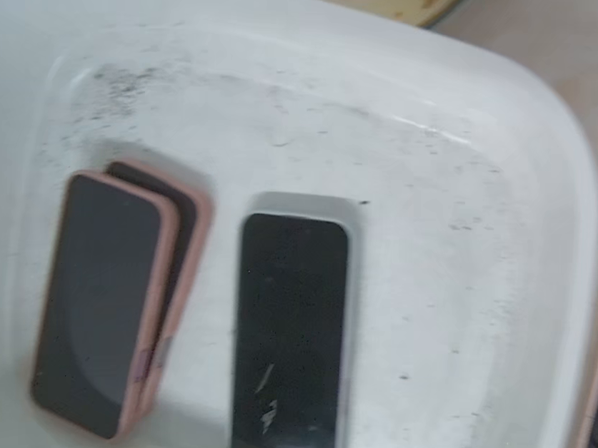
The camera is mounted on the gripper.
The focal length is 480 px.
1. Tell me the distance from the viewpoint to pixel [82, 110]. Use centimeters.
That's 33.7 centimeters.
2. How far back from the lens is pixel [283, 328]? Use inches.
About 11.6 inches from the camera.
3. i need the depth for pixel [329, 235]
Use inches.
Approximately 11.0 inches.
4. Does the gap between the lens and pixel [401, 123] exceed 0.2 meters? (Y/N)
Y
